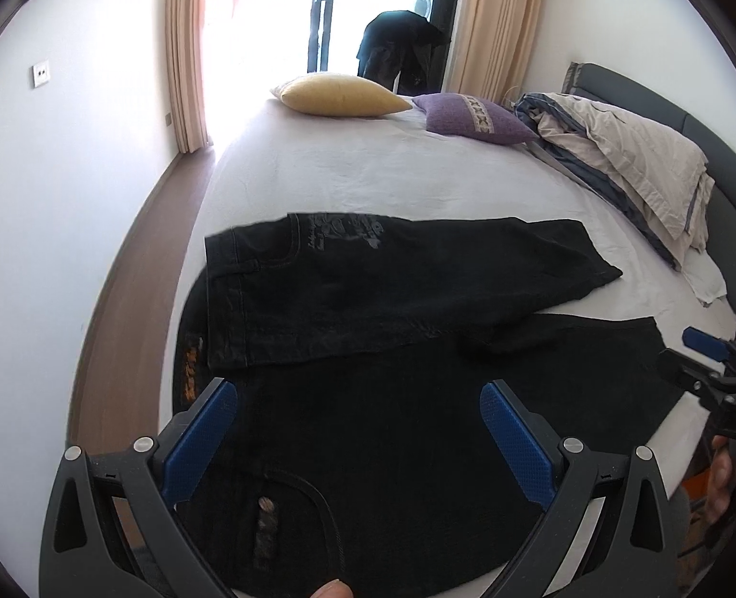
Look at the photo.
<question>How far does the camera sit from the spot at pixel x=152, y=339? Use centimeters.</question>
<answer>about 80.8 centimeters</answer>
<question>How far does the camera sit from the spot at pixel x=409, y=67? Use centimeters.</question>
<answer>about 145.8 centimeters</answer>
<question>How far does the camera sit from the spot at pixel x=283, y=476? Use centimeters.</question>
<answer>about 18.2 centimeters</answer>
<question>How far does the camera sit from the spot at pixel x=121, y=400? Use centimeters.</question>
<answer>about 65.6 centimeters</answer>
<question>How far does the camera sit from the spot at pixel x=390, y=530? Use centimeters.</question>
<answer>about 17.0 centimeters</answer>
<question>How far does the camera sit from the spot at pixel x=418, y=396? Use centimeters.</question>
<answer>about 24.6 centimeters</answer>
